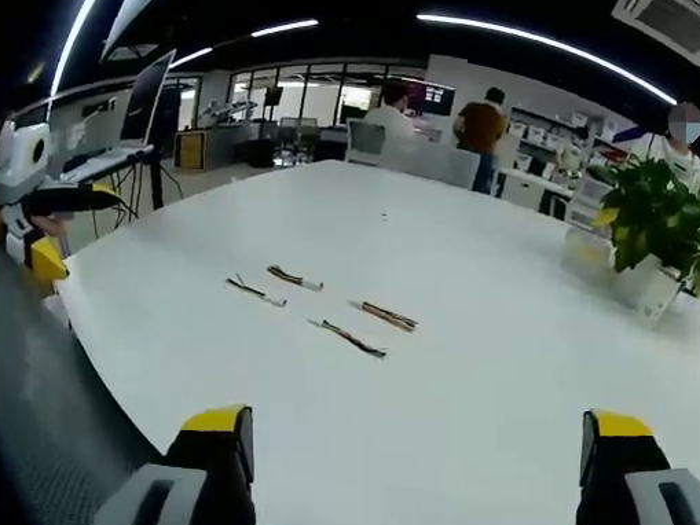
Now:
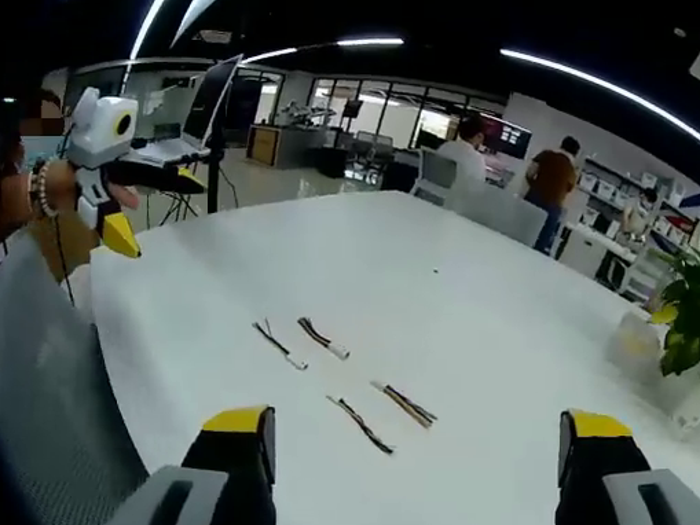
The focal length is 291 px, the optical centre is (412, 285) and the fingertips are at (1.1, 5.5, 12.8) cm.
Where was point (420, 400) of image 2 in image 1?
[397, 311]
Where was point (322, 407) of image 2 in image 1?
[307, 331]
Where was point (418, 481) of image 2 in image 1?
[417, 377]
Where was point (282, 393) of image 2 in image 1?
[265, 329]
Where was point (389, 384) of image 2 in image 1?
[365, 301]
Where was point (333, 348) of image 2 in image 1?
[306, 283]
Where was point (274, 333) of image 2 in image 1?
[247, 282]
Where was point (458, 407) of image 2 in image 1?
[434, 312]
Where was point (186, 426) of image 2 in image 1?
[181, 390]
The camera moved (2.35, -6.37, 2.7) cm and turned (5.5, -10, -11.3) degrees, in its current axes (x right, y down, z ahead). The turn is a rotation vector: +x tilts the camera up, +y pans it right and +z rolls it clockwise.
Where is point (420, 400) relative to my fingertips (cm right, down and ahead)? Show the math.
In image 1: (397, 311)
Lens distortion: too large to triangulate
Depth by eye ≈ 30.5 cm
Right of the camera ≈ 0.9 cm
Down from the camera ≈ 12.8 cm
Offset = (right, down, depth) - fingertips = (0.9, 12.8, 30.5) - (1.1, 5.5, 12.8) = (-0.2, 7.3, 17.7) cm
Is that point where the fingertips would close? no
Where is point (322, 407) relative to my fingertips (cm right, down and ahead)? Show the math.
In image 1: (307, 331)
Lens distortion: too large to triangulate
Depth by eye ≈ 26.1 cm
Right of the camera ≈ -8.9 cm
Down from the camera ≈ 12.1 cm
Offset = (right, down, depth) - fingertips = (-8.9, 12.1, 26.1) - (1.1, 5.5, 12.8) = (-10.0, 6.6, 13.3) cm
Is that point where the fingertips would close? no
